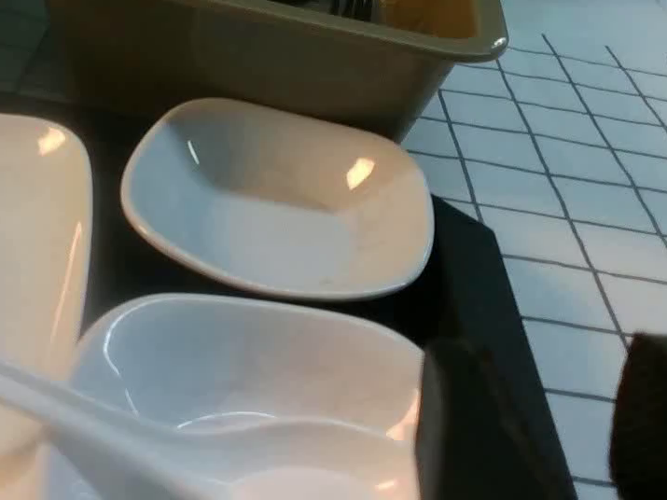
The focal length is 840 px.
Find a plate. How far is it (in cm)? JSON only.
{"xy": [272, 195], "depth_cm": 38.3}
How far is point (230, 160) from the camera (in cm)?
38.6
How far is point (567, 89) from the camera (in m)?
0.555
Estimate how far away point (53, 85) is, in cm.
43.3
